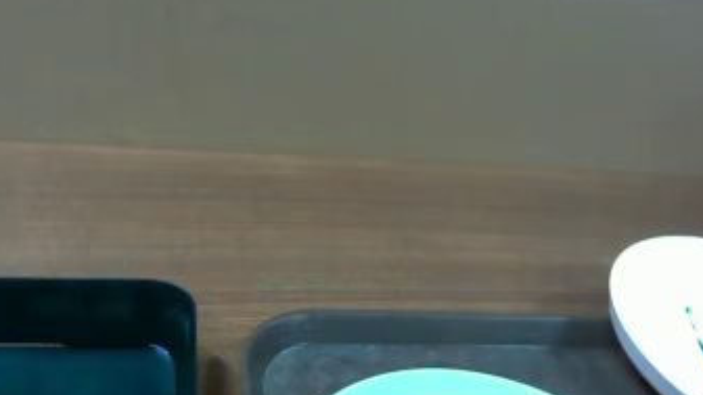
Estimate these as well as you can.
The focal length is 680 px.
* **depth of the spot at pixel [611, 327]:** 17 inches.
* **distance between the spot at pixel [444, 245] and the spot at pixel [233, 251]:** 6 inches.
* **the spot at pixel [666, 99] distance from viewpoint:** 27 inches.
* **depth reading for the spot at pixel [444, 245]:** 21 inches.
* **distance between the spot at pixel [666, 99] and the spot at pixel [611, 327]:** 13 inches.
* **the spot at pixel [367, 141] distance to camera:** 25 inches.
